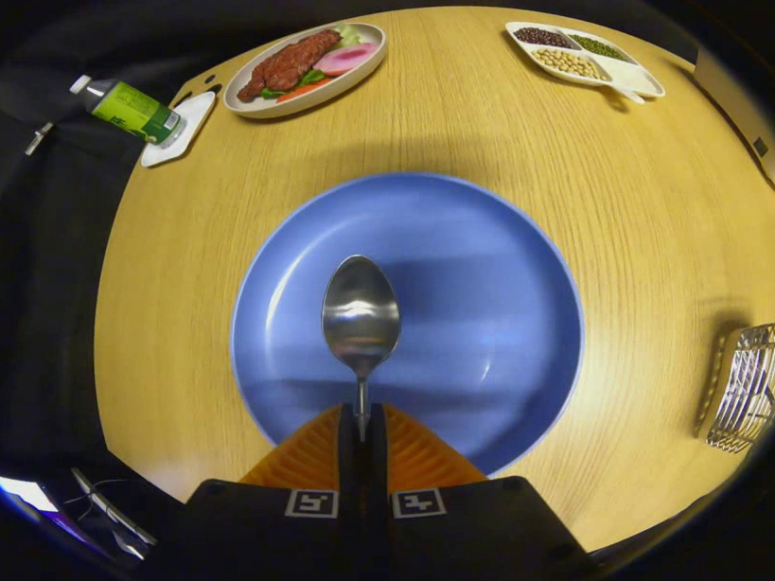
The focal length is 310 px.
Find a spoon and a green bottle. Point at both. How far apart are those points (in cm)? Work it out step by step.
Spoon: pixel (361, 312), depth ≈ 13.6 cm
Green bottle: pixel (154, 118), depth ≈ 28.1 cm
Offset across the image ≈ 39.6 cm
Depth offset = 28.1 - 13.6 = 14.5 cm
Straight-line distance = sqrt(offset across the image^2 + depth offset^2) = sqrt(39.6^2 + 14.5^2) = 42.2 cm
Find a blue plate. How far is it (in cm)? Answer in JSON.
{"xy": [478, 372], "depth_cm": 15.5}
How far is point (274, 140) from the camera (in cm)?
25.9
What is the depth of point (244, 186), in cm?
25.7
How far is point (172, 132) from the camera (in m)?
0.317
